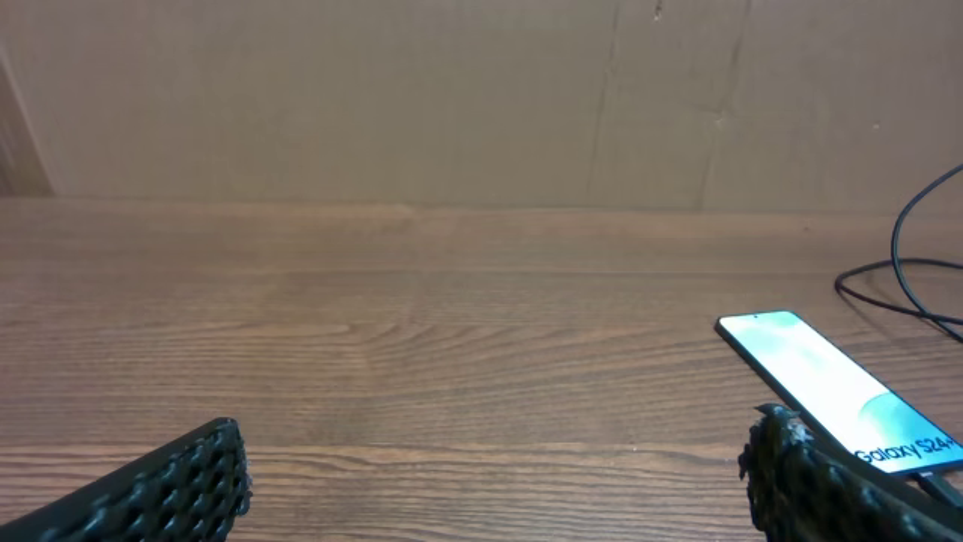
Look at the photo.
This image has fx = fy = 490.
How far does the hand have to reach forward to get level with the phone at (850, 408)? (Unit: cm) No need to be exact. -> About 18 cm
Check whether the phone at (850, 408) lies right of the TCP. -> Yes
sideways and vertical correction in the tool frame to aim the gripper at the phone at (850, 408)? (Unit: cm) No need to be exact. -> Right 25 cm and down 15 cm
